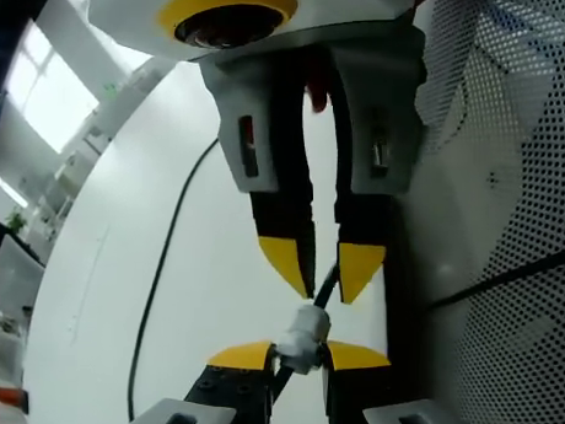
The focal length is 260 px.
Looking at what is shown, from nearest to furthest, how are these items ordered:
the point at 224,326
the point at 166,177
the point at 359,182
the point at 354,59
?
the point at 354,59 < the point at 359,182 < the point at 224,326 < the point at 166,177

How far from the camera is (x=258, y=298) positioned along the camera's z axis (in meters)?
0.238

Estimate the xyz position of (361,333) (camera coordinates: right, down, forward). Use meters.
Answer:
(0.061, 0.094, 0.179)

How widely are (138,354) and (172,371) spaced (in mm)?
74

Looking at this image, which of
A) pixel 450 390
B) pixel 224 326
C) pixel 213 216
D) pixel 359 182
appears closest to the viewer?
pixel 359 182

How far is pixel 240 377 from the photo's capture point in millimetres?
75

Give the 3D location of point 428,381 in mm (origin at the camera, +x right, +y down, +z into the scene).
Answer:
(107, 125, 140)

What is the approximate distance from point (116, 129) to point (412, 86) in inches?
64.51

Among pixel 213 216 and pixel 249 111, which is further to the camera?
pixel 213 216

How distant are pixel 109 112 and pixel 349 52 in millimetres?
1711

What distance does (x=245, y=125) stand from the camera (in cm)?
10.5

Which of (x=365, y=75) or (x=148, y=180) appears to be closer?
(x=365, y=75)

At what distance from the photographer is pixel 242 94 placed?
95mm

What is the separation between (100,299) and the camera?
366 mm

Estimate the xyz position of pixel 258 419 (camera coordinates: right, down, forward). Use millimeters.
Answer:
(-8, 59, 57)

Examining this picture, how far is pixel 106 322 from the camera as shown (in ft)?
1.064

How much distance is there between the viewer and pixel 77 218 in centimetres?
69.3

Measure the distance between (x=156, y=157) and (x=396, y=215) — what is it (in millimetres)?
543

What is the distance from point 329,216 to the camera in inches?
10.08

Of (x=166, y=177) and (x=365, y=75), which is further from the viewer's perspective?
(x=166, y=177)

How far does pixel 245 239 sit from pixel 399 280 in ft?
0.556

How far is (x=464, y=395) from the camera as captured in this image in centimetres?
11.6

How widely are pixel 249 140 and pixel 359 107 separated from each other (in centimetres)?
5.1
